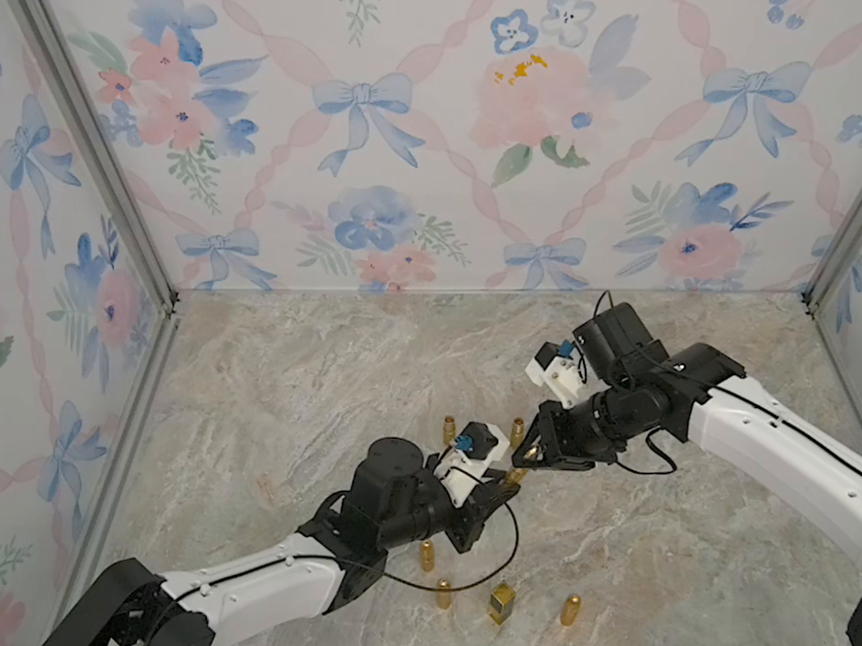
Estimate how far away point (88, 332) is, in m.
1.029
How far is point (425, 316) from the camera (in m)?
1.208
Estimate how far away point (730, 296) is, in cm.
124.0
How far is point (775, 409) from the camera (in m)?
0.559
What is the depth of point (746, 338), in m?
1.172
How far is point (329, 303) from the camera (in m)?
1.227
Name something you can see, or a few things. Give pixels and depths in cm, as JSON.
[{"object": "gold square lipstick", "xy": [502, 599], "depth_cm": 82.5}]
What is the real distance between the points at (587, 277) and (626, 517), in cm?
47.1
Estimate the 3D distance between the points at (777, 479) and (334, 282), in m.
0.887
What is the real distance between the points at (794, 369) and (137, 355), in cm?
112.3
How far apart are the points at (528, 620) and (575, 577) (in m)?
0.087
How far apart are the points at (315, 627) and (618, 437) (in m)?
0.462
